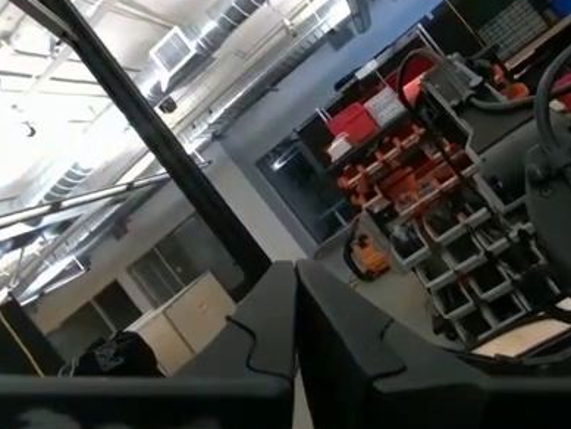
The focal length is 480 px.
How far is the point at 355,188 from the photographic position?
8.183ft

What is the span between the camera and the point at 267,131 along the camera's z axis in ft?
17.06

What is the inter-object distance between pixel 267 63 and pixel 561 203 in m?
4.93

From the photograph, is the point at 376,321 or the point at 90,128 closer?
the point at 376,321

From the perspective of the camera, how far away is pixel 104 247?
16.604ft

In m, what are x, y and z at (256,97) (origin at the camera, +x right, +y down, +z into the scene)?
(-0.337, -1.292, 5.208)

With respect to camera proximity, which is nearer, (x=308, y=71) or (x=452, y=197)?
(x=452, y=197)

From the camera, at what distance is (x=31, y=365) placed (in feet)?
7.65

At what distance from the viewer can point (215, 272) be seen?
5.06 m

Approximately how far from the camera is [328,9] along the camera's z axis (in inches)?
187.23

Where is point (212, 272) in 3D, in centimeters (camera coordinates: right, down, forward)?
(-79.8, 61.9, 506.2)

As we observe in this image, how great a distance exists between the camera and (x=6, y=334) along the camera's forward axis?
93.10 inches

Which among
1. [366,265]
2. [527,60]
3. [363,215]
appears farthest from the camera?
[366,265]

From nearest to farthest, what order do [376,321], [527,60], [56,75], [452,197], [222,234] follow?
[376,321]
[222,234]
[452,197]
[56,75]
[527,60]

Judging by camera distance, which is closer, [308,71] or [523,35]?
[523,35]

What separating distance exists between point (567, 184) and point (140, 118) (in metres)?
0.60

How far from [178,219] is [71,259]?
1.24 meters

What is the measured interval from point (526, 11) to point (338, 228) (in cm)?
262.9

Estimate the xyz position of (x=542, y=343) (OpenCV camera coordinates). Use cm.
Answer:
(36.9, 18.5, 72.2)

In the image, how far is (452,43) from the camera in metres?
4.37

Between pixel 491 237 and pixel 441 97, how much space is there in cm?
197.6

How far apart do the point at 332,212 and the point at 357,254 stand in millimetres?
550

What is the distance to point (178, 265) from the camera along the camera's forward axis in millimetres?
5067
